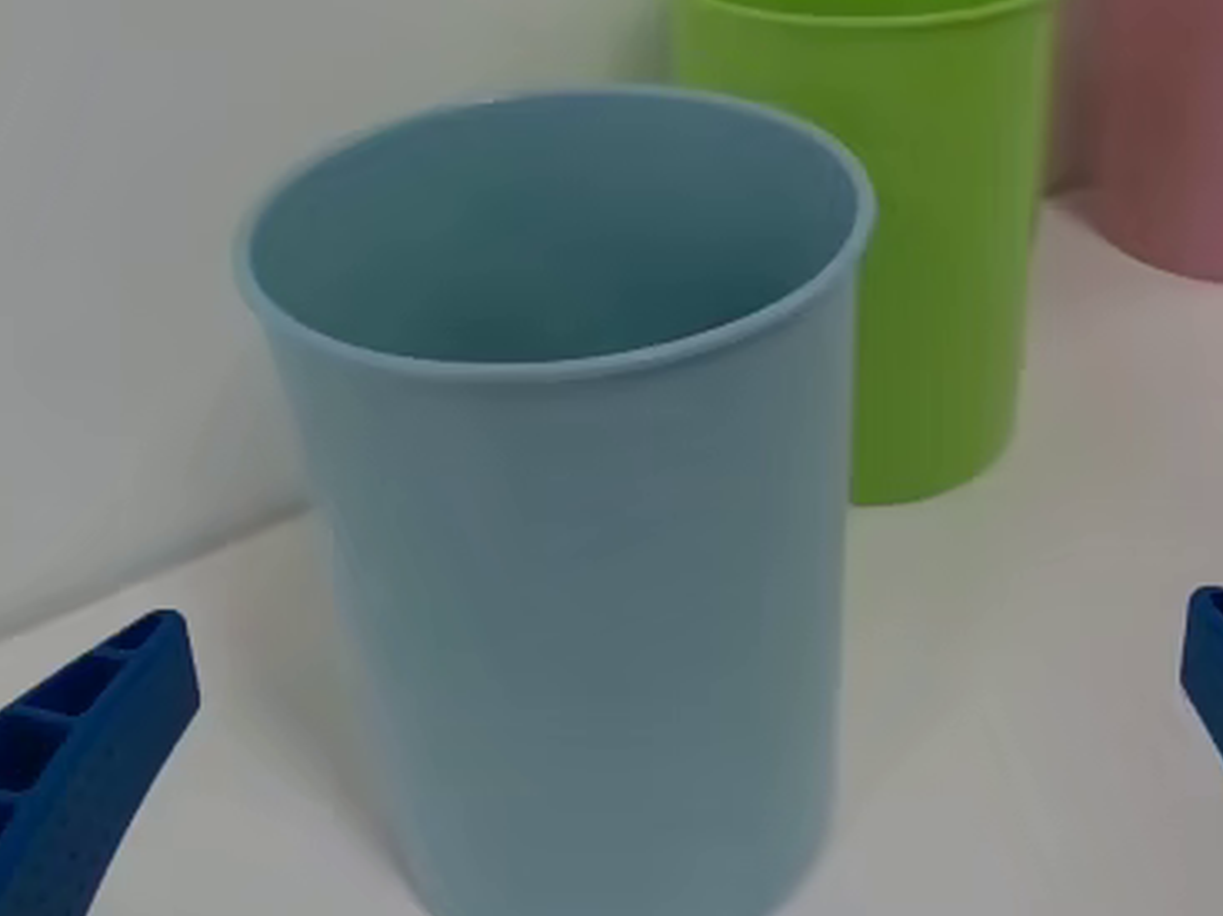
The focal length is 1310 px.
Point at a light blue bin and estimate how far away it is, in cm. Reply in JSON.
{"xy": [568, 534], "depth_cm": 29.9}
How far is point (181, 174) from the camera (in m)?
0.502
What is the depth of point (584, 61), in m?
0.581
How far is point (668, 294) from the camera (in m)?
0.430
